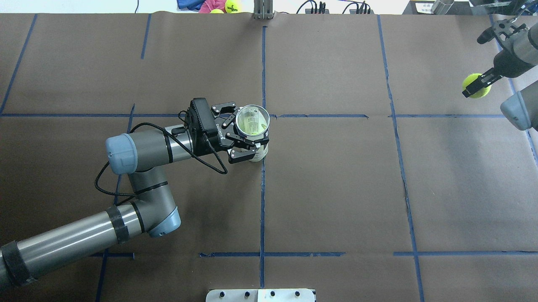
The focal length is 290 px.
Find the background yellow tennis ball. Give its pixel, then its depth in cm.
(230, 6), 112.1 cm
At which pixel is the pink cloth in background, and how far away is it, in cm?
(209, 5), 115.7 cm
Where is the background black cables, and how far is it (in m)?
(364, 8), 1.125 m
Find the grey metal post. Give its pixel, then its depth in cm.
(263, 9), 99.1 cm
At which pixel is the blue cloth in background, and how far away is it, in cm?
(182, 5), 118.0 cm
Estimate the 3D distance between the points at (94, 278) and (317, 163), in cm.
65.2
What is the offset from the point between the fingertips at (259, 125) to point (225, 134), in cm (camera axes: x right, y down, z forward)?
-7.3, 2.3, -5.2
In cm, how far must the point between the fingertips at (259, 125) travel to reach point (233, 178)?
20.4
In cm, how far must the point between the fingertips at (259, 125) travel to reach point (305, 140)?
21.3
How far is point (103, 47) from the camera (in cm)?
98.0
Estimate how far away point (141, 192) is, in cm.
64.3
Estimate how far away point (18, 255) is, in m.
0.506
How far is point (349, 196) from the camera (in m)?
0.815
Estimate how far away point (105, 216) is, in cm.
59.4
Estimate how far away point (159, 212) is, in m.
0.643
